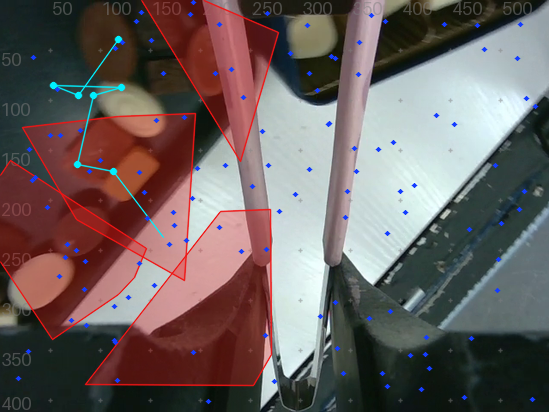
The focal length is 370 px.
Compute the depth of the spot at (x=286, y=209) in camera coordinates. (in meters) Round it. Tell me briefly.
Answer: The spot at (x=286, y=209) appears at a camera distance of 0.28m.
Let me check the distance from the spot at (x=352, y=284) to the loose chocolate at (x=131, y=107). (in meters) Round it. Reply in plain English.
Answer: Straight-line distance, the spot at (x=352, y=284) to the loose chocolate at (x=131, y=107): 0.16m.
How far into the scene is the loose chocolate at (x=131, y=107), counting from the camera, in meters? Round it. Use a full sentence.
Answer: The distance from the camera to the loose chocolate at (x=131, y=107) is 0.21m.
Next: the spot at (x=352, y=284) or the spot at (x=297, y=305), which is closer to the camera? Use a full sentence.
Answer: Between the spot at (x=352, y=284) and the spot at (x=297, y=305), the lens is nearest to the spot at (x=352, y=284).
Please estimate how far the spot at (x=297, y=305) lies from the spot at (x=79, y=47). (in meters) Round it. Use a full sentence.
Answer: distance from the spot at (x=297, y=305) to the spot at (x=79, y=47) is roughly 0.25m
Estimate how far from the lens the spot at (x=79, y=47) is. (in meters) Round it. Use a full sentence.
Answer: The distance between the lens and the spot at (x=79, y=47) is 0.20m.
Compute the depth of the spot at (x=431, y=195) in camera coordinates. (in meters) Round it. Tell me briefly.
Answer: Measured from the camera, the spot at (x=431, y=195) is 0.32m away.
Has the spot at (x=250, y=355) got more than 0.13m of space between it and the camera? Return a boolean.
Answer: False
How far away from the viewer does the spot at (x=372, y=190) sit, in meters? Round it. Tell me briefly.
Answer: From the lens, the spot at (x=372, y=190) is about 0.30m away.
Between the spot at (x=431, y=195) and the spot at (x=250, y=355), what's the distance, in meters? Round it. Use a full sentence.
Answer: The spot at (x=250, y=355) lies at a distance from the spot at (x=431, y=195) of about 0.28m.
